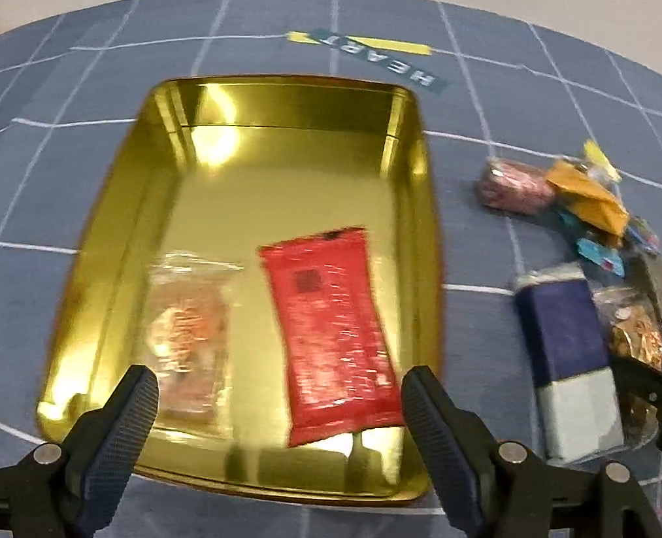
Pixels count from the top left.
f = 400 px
1. At what distance from the camera does point (291, 244) appear? No need to be exact.
224 millimetres
2. Estimate depth: point (440, 472). No need to be exact.
82 millimetres
3. Has point (266, 0) got more than 200 millimetres of space between it and the camera?
yes
4. distance camera point (432, 116)
No need to be exact.
297 millimetres
5. For point (453, 312) and point (585, 141), which is farther from the camera?
point (585, 141)
6. Find the distance between point (275, 235) and the camera. No need to be exact.
238 millimetres
7. Tell me how far it is between point (585, 141) and point (266, 0). No need to be exact.
362 millimetres
